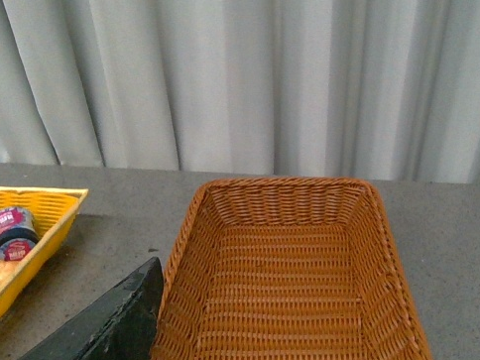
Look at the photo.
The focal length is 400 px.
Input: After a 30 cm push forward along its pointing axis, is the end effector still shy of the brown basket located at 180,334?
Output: nope
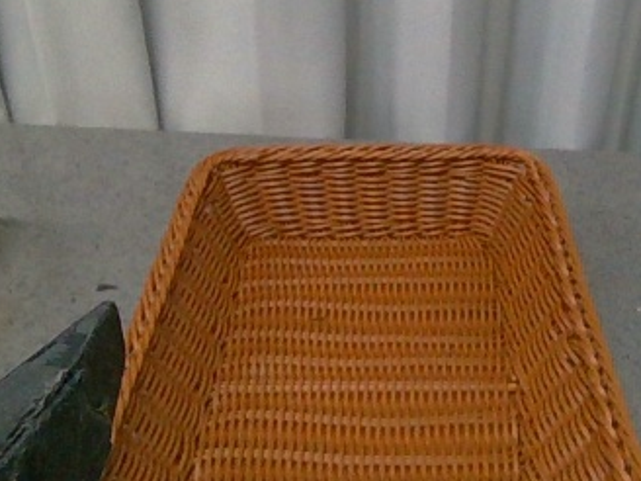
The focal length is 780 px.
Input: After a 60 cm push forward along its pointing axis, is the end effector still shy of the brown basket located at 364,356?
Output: nope
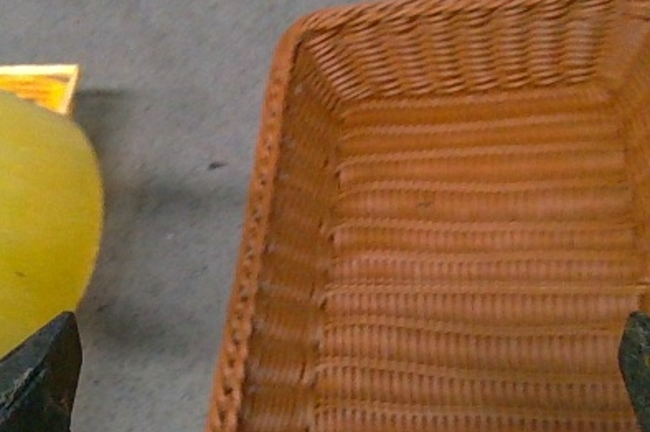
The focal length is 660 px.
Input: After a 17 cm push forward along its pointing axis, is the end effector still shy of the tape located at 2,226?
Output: nope
